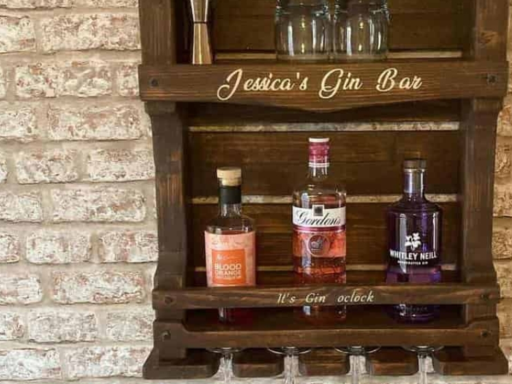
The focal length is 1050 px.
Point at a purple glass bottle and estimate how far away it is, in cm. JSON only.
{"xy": [415, 241], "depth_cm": 167.3}
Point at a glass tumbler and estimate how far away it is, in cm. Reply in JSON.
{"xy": [302, 26], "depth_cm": 165.4}
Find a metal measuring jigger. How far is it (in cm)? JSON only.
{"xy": [201, 29], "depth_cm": 164.4}
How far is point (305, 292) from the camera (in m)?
1.626
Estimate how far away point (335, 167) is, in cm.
176.3
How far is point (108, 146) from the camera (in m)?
1.769
